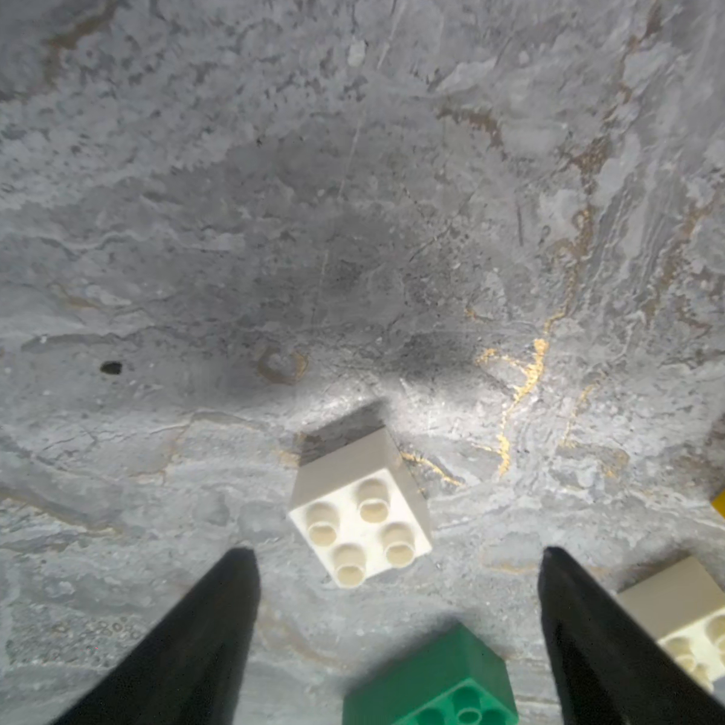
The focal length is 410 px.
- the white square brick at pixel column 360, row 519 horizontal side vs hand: Left
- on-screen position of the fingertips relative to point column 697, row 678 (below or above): Above
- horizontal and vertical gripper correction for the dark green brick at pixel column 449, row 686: Right by 0.7 inches, down by 3.2 inches
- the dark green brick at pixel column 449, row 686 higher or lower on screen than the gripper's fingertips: Lower
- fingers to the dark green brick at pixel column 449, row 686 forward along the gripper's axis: 0.6 inches
